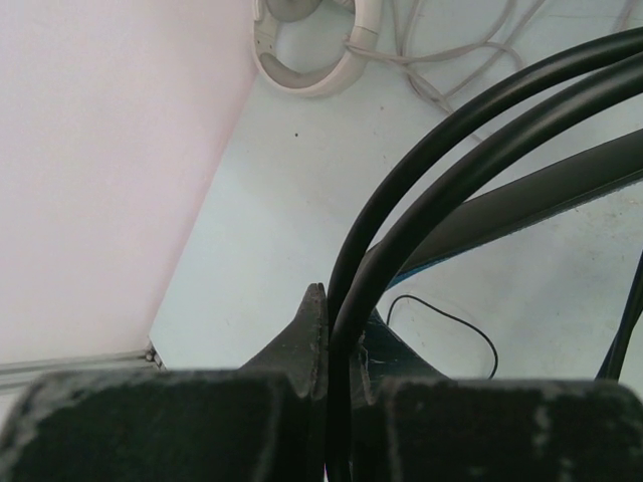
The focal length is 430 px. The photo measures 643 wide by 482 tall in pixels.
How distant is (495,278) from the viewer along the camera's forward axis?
0.376 m

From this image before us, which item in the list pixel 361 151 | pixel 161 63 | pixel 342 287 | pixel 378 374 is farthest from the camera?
pixel 161 63

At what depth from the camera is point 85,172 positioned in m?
0.582

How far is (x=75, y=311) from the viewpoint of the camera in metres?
0.682

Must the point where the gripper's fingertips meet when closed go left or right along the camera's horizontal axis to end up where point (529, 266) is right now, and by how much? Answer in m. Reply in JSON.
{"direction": "right", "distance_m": 0.171}

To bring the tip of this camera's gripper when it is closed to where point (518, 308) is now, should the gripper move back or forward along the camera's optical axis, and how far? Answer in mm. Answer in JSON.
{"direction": "forward", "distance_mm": 211}

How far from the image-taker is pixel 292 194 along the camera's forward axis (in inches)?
22.26

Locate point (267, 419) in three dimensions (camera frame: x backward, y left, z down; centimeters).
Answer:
(-3.3, 0.4, 1.4)

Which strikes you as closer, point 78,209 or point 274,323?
point 274,323

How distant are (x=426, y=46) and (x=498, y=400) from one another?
1.573 feet

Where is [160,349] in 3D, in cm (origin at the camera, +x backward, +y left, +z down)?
(-75.0, 27.3, 18.5)

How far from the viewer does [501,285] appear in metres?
0.371

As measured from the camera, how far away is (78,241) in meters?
0.625

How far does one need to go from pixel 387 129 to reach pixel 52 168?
1.365 feet

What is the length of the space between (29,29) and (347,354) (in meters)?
0.551

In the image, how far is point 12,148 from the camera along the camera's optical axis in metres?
0.519

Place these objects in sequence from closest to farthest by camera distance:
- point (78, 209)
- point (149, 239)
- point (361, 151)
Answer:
point (361, 151)
point (78, 209)
point (149, 239)

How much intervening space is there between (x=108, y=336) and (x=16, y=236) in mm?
239

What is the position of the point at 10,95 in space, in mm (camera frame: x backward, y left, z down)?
(-493, 340, -159)

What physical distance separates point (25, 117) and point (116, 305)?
0.323 m

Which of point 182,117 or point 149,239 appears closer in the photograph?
point 182,117

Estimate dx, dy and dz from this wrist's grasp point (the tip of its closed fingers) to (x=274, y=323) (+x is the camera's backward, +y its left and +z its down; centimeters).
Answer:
(-41.6, 6.7, 8.9)

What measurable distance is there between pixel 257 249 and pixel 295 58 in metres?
0.264

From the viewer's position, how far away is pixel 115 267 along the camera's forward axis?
681mm

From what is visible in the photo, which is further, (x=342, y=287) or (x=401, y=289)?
(x=401, y=289)

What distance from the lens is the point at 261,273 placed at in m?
0.591

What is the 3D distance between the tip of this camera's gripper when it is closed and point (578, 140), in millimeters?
296
